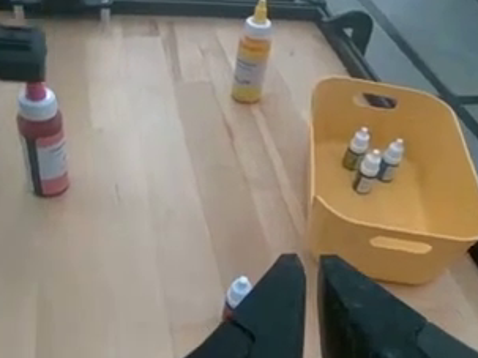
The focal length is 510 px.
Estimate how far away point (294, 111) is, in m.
0.609
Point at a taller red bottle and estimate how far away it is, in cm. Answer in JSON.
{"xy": [40, 117], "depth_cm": 39.6}
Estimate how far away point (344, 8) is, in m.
3.028
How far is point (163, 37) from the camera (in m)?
0.684
